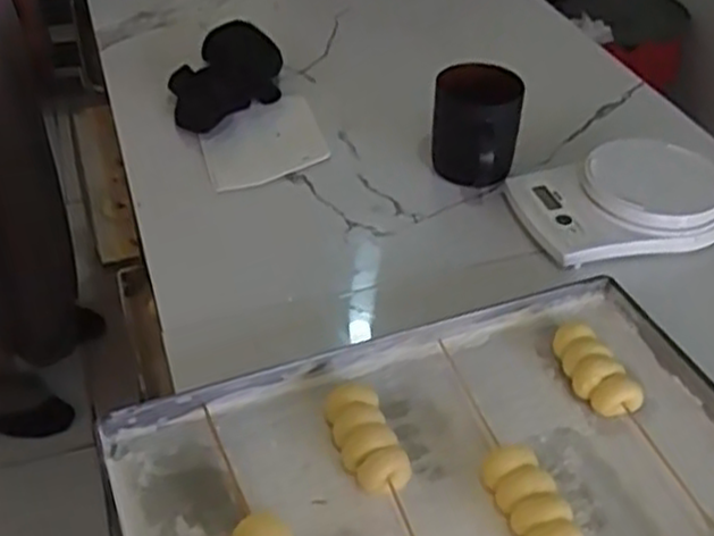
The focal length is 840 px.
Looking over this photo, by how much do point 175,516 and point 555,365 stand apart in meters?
0.292

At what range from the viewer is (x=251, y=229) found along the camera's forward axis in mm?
764

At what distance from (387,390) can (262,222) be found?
23.5 centimetres

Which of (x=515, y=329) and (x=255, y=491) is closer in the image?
(x=255, y=491)

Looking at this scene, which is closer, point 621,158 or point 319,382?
point 319,382

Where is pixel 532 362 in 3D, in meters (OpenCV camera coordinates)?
(0.133, 0.071, 0.631)

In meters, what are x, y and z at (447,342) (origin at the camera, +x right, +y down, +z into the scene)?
(0.069, 0.057, 0.642)

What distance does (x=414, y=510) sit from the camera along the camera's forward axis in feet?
1.759

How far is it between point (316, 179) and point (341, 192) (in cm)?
2.8

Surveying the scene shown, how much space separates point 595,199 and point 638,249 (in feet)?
0.191

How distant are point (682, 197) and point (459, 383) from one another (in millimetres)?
284

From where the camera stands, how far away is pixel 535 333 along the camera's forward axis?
0.656 metres

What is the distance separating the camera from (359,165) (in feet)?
2.722

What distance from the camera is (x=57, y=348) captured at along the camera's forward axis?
1869 mm

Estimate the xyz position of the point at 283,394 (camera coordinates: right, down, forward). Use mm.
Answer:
(-53, 90, 604)

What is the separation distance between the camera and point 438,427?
0.587 metres

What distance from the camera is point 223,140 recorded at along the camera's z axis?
87.2 cm

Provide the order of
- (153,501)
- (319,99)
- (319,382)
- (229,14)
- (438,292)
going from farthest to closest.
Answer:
(229,14), (319,99), (438,292), (319,382), (153,501)

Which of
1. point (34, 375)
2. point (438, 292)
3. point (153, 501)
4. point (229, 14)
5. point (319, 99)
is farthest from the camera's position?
point (34, 375)

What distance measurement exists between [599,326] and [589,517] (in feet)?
0.605

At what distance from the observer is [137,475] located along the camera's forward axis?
55.2 centimetres

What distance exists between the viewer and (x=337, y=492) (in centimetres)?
54.8

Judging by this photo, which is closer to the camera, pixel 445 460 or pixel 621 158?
pixel 445 460
